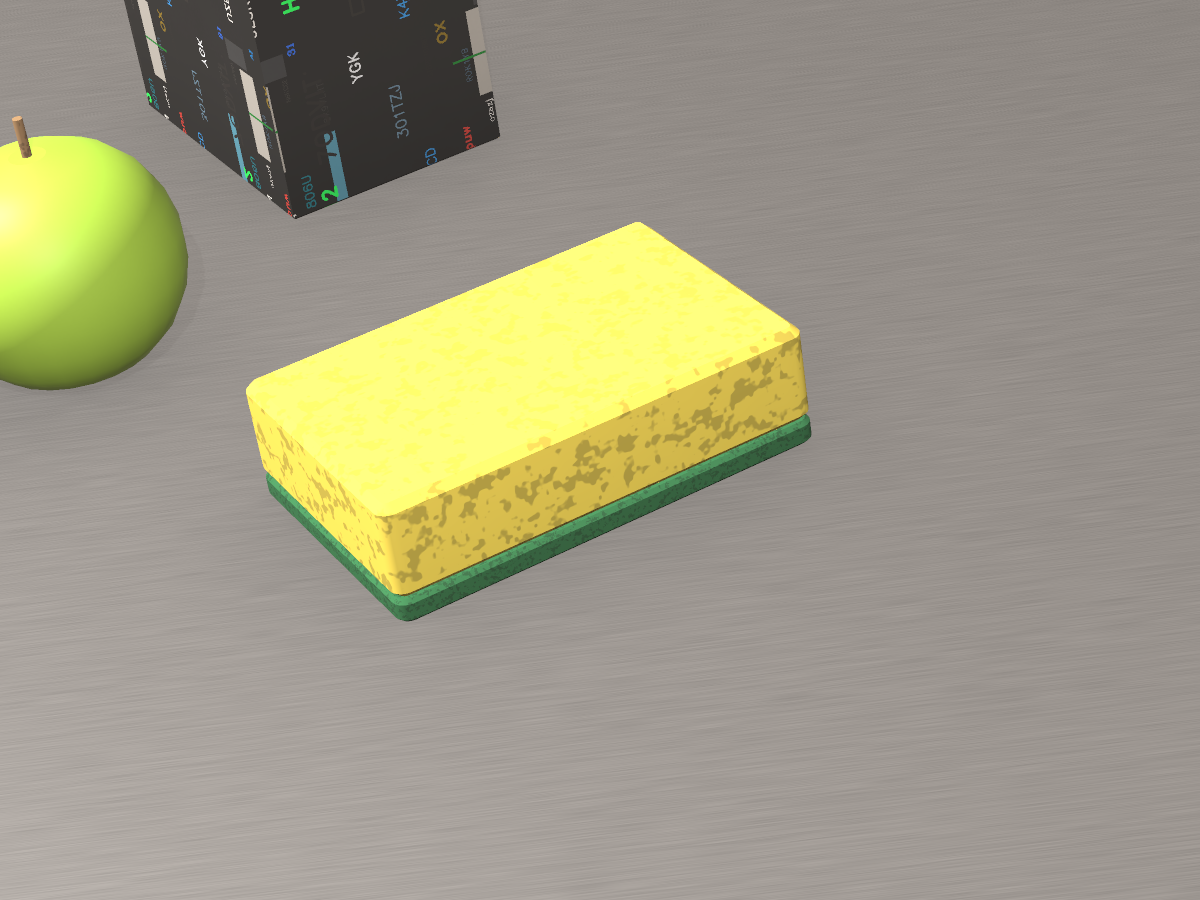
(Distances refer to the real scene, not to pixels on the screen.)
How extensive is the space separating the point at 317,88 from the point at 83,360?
114mm

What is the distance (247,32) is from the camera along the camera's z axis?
0.790 meters

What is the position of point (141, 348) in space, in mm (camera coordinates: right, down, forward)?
(-112, -25, 742)

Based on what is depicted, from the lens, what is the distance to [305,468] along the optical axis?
67.0 cm

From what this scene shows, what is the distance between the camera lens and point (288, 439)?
0.673 meters

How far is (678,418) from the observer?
668mm

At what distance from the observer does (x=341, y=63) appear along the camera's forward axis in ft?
2.637

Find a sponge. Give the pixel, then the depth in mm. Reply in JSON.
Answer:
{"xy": [528, 417], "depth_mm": 659}

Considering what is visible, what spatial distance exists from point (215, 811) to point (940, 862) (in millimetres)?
147

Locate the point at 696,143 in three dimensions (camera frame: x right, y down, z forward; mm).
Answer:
(26, -83, 822)

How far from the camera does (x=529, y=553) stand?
2.171 ft

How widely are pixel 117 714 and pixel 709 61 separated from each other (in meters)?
0.309

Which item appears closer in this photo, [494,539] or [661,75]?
[494,539]

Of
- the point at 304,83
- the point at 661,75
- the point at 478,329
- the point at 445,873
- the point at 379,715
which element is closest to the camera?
the point at 445,873

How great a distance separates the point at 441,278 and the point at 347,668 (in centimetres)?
16.4

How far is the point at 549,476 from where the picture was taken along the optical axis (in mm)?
656

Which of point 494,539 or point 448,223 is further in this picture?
point 448,223

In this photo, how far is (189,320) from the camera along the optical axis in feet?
2.554
